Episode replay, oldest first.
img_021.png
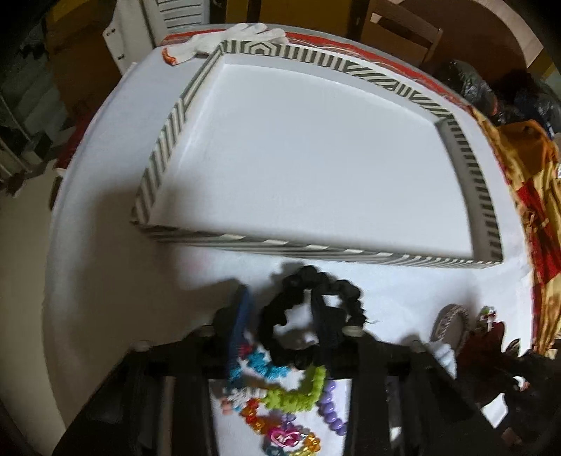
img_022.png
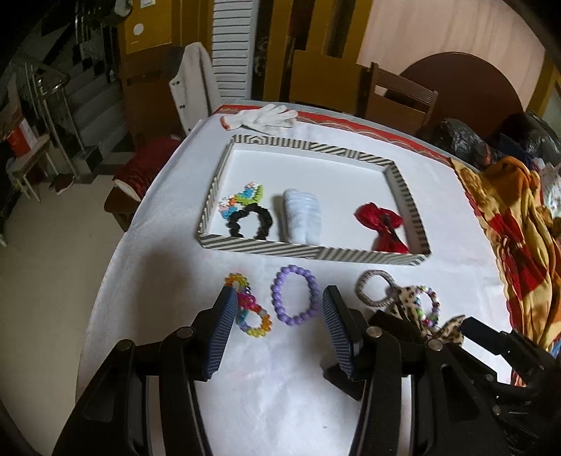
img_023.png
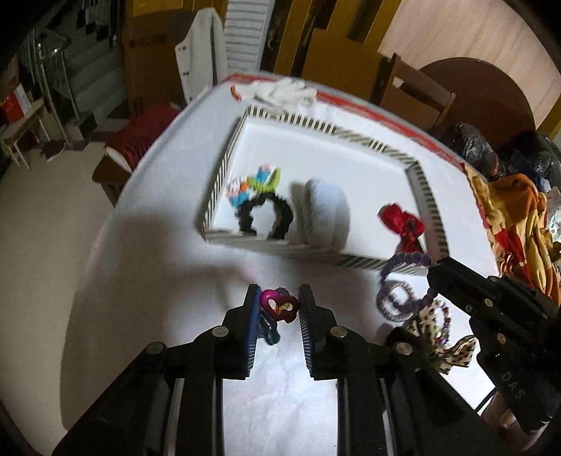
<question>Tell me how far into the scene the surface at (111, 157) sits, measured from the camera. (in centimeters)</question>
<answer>62.4 centimetres</answer>
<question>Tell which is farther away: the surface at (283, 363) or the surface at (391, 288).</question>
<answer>the surface at (391, 288)</answer>
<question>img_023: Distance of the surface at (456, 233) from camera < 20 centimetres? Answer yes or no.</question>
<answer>no</answer>
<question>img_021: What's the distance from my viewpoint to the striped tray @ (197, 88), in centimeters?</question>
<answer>14.3 centimetres</answer>
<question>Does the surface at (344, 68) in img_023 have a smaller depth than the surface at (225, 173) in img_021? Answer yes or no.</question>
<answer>no</answer>
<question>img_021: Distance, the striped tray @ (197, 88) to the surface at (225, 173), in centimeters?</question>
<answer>8.9 centimetres</answer>
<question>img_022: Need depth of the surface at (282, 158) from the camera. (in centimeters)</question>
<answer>39.1 centimetres</answer>
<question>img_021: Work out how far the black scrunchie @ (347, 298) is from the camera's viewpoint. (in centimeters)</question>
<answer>12.7 centimetres</answer>
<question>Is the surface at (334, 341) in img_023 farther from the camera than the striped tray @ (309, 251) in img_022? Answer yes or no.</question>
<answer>no</answer>
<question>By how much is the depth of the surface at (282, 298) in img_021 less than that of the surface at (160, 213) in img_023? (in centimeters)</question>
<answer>10.2 centimetres</answer>
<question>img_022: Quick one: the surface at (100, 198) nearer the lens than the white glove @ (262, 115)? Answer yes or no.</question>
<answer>no</answer>
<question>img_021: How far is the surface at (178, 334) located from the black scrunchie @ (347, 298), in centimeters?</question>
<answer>10.7 centimetres</answer>
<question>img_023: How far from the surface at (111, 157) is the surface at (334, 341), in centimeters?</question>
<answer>96.1 centimetres</answer>
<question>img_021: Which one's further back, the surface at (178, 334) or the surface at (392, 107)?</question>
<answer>the surface at (392, 107)</answer>
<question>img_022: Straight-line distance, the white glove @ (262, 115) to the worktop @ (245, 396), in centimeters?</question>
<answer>55.8 centimetres</answer>
